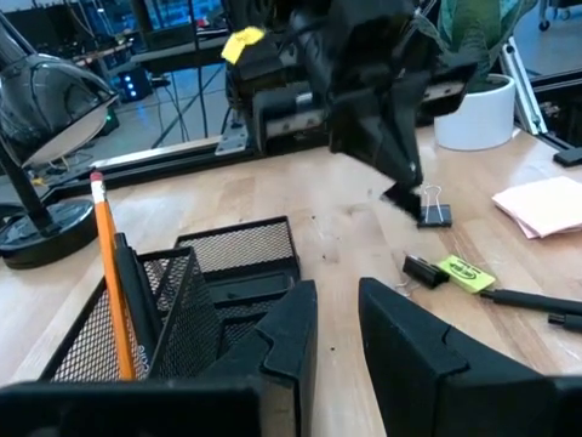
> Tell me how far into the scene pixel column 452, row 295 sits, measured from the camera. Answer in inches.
Its depth is about 11.7 in.
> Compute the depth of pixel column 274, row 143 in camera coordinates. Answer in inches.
Pixel column 274, row 143 sits about 12.5 in away.
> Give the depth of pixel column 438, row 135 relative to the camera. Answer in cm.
The camera is 53.4 cm from pixel column 438, row 135.
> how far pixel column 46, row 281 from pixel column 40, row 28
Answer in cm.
472.1 cm or so.
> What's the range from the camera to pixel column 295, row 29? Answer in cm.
About 32.7 cm.
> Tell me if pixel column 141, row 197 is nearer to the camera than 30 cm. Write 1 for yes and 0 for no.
0
